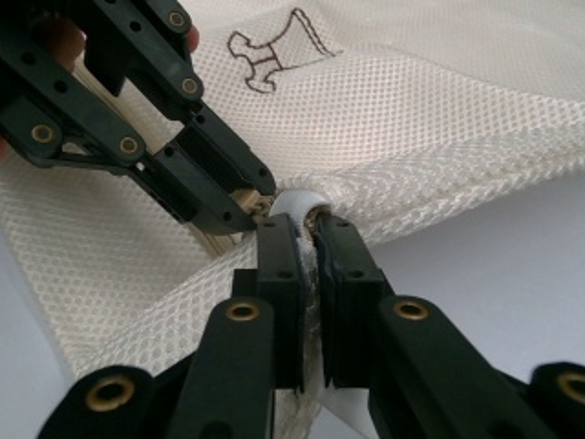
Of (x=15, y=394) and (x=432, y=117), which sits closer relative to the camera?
(x=15, y=394)

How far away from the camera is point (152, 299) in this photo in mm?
176

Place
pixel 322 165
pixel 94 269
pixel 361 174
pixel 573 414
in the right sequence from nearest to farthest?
pixel 573 414 → pixel 361 174 → pixel 94 269 → pixel 322 165

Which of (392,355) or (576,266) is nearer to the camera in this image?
(392,355)

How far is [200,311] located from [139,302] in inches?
2.67

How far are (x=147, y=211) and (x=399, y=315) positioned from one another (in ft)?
0.533

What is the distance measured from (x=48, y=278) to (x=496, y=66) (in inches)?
13.44

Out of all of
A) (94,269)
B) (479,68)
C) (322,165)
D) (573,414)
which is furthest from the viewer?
(479,68)

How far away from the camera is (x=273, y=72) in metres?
0.260

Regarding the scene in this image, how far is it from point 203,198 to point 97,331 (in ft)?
0.273

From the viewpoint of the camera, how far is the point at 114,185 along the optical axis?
0.204 meters

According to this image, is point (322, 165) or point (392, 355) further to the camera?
point (322, 165)

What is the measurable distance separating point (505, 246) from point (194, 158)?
0.170 metres

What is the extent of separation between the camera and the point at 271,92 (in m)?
0.253

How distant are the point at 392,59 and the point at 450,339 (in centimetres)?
24.3

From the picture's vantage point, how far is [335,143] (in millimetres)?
243

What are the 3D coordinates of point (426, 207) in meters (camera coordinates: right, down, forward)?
(0.047, -0.004, 0.144)

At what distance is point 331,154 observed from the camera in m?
0.239

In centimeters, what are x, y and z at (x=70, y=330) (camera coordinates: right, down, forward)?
(-9.3, 4.6, 16.0)

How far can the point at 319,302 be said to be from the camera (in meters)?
0.091

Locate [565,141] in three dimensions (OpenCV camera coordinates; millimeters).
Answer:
(121, -35, 183)

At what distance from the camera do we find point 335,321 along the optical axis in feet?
0.253

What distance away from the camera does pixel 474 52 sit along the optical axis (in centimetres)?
32.9
